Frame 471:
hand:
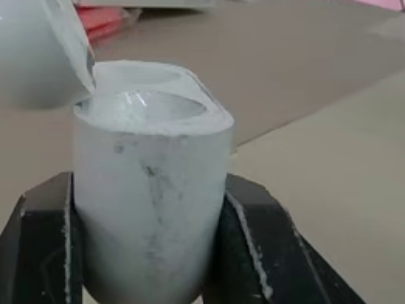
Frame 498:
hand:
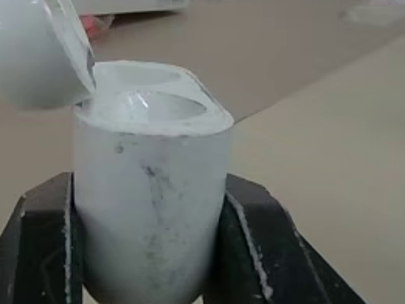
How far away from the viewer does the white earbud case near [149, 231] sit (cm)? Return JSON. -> {"result_cm": 7.5}
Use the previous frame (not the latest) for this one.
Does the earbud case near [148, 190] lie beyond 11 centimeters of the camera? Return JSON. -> {"result": false}
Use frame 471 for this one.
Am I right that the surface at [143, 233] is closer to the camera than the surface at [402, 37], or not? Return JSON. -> {"result": true}
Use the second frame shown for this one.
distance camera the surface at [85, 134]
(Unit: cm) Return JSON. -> {"result_cm": 7.5}
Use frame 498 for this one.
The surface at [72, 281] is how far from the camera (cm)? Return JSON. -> {"result_cm": 6.6}
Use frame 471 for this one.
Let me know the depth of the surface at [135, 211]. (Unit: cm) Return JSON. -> {"result_cm": 7.5}
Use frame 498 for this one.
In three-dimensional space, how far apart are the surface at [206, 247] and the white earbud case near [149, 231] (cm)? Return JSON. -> {"result_cm": 0.9}
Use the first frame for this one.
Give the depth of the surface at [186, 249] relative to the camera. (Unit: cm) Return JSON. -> {"result_cm": 7.8}
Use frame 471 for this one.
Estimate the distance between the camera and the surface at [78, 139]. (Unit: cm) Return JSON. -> {"result_cm": 7.9}
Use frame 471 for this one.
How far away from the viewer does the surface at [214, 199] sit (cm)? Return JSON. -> {"result_cm": 7.9}
